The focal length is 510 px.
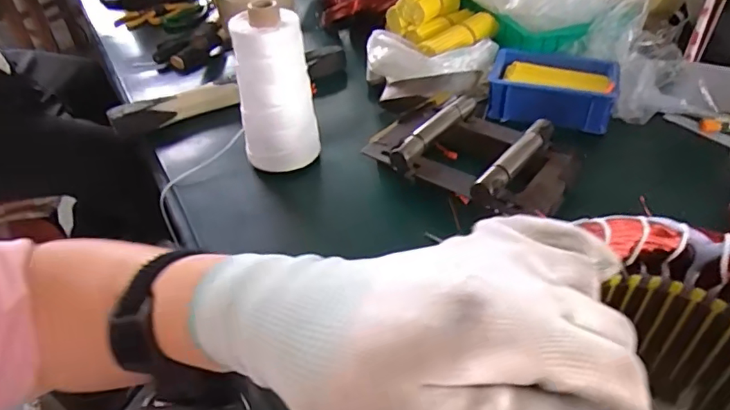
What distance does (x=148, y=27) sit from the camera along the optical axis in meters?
0.950

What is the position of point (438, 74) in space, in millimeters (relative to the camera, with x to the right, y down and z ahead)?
(91, -163, 634)

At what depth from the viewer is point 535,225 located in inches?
8.42

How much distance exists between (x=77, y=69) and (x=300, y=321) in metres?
1.287

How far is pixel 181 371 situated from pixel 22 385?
0.104 metres

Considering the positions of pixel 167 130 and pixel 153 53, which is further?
pixel 153 53

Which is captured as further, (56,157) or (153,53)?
(56,157)

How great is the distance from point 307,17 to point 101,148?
1.552ft

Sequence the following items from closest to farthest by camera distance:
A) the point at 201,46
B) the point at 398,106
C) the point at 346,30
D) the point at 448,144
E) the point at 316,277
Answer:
the point at 316,277 < the point at 448,144 < the point at 398,106 < the point at 201,46 < the point at 346,30

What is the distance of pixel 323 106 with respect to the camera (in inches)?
28.17

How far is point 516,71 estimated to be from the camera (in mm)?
629

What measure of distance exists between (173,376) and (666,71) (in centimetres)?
64.2

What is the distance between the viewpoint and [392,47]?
0.659 metres

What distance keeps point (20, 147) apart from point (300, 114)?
71.8 centimetres

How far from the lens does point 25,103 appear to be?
1008mm

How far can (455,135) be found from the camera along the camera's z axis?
1.921 ft

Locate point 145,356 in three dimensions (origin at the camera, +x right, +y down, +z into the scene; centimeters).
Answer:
(-10.3, 7.1, 24.1)

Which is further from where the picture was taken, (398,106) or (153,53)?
(153,53)

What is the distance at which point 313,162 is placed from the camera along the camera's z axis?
58.5 centimetres

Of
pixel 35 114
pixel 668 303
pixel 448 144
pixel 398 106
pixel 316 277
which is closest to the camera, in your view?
pixel 316 277

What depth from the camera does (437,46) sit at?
2.258 ft

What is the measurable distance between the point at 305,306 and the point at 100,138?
969mm

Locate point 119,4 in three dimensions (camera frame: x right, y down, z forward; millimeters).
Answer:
(-502, -410, 1045)
